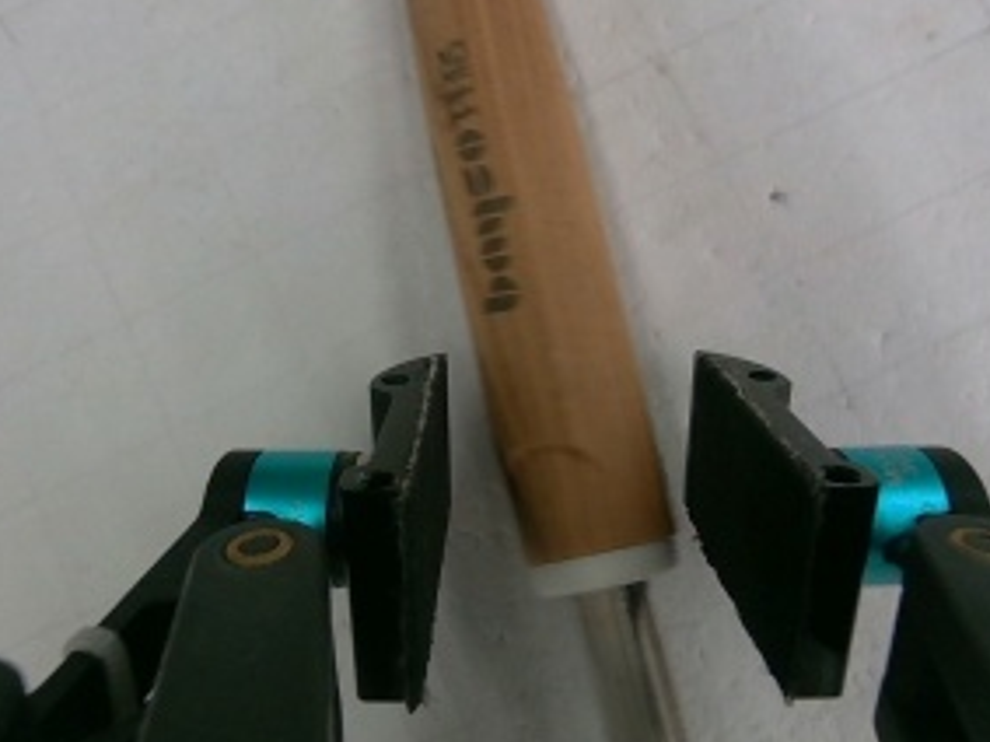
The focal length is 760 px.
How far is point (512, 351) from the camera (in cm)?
10.3
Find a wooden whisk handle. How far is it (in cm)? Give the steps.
Location: (540, 267)
Edge pixels: (464, 287), (610, 253)
Apparent size = sqrt((610 - 464)^2 + (287 - 253)^2) = 150 px
Physical size: about 2.1 cm
Distance from the camera = focal length * physical size / apparent size = 760 * 2.1 / 150 = 10.6 cm
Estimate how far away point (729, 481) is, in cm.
8.4
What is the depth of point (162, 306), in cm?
12.1
